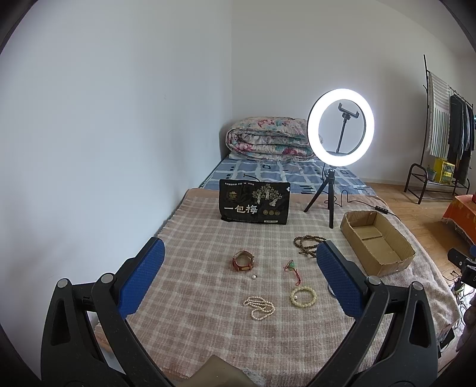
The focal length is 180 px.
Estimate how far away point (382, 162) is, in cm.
169.3
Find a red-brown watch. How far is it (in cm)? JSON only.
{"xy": [243, 260], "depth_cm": 46.8}
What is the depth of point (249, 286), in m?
0.39
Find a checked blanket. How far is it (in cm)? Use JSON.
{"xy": [208, 238], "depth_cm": 55.5}
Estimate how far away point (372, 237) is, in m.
0.49
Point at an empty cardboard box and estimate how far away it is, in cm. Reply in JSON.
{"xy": [376, 241], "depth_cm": 47.2}
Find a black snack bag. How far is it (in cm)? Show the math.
Pixel: (254, 205)
Endpoints: (218, 199), (289, 203)
Apparent size = √((289 − 218)² + (203 − 199)²) = 71 px
Real size ≈ 24.1 cm
Distance from the camera = focal length × real size / apparent size = 180 × 24.1 / 71 = 61.1 cm
